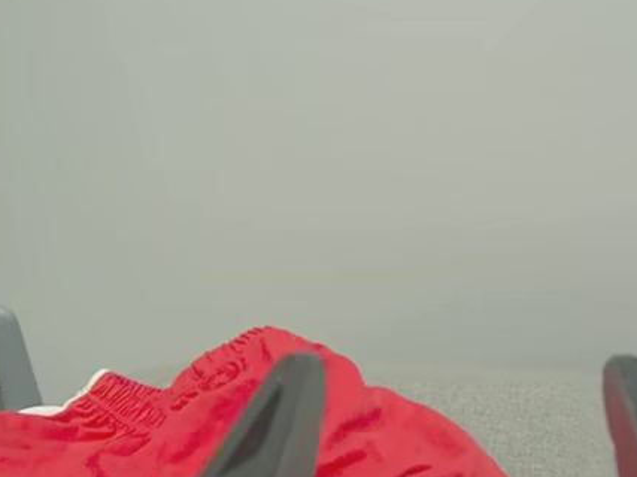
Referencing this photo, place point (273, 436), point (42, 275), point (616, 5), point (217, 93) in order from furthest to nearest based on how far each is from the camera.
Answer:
point (42, 275) → point (217, 93) → point (616, 5) → point (273, 436)

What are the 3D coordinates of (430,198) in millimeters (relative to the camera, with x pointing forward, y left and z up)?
(726, -111, 40)

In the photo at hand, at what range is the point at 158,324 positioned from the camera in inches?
35.17

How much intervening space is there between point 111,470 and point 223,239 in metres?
0.494

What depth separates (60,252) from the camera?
906mm

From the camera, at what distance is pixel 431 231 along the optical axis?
0.736 meters

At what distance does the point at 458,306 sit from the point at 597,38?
293 millimetres

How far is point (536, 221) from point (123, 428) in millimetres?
439

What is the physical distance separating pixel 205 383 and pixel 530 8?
0.447m

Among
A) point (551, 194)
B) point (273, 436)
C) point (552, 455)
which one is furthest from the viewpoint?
point (551, 194)

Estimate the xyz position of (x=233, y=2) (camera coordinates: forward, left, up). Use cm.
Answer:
(73.8, 7.2, 21.6)

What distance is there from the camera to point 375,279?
77.6 cm

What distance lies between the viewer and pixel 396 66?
0.700 meters

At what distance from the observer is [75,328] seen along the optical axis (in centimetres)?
93.7

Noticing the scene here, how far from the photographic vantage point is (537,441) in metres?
0.348

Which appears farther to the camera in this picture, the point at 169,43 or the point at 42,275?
the point at 42,275

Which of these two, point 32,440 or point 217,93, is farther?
point 217,93

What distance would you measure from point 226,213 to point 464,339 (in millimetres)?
282

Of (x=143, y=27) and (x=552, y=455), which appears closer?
(x=552, y=455)

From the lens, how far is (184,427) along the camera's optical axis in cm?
34.6

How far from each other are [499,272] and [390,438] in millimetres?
446

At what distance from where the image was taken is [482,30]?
661 millimetres

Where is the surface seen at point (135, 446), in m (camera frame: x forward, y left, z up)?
(0.379, 0.088, -0.103)
